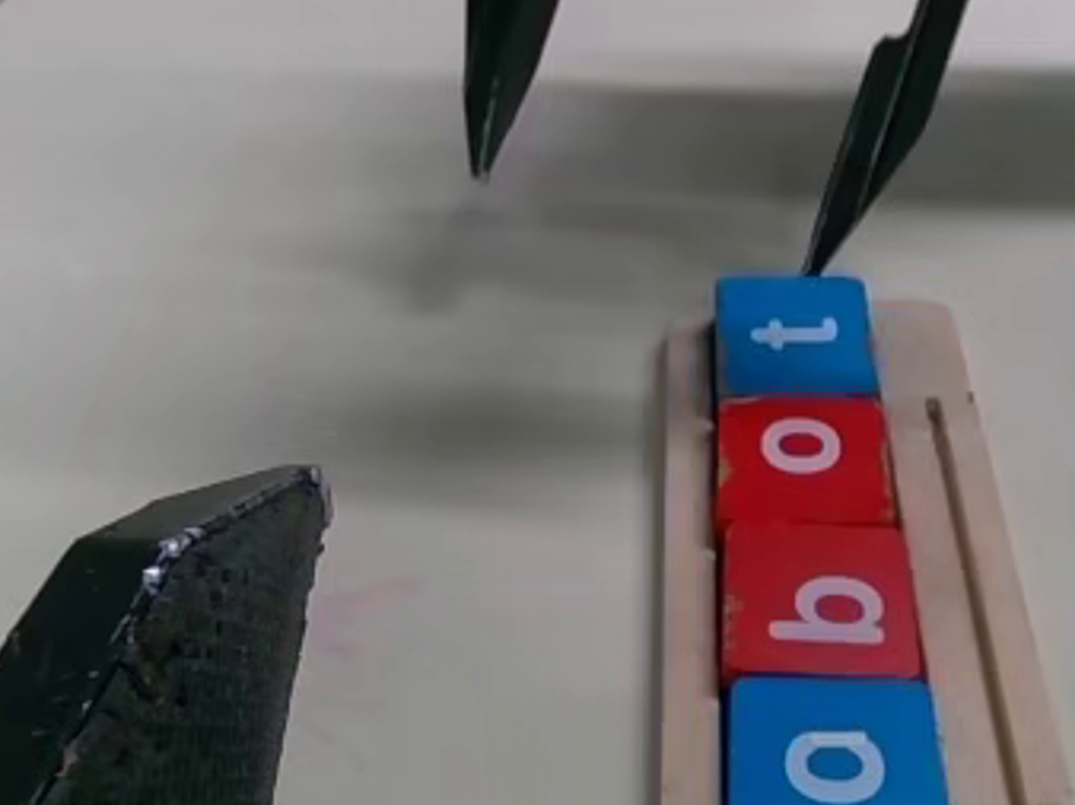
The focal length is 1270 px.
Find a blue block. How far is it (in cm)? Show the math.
Location: (838, 781)
Endpoints: (730, 770), (943, 774)
Span in the image = √((943 − 730)² + (774 − 770)²) = 213 px
Physical span ≈ 3.1 cm
Distance = focal length × physical span ÷ span in the image = 1270 × 3.1 ÷ 213 = 18.5 cm
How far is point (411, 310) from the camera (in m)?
0.28
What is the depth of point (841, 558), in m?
0.21
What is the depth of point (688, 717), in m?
0.20
